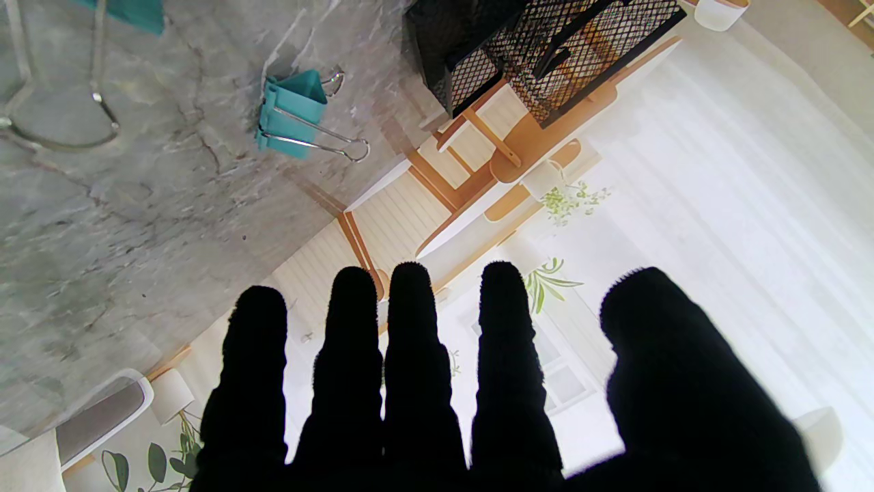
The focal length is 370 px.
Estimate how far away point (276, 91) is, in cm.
17.4
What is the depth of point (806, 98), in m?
0.414
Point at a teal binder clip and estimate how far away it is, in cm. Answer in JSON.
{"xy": [295, 98], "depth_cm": 17.8}
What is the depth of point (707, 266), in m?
0.429
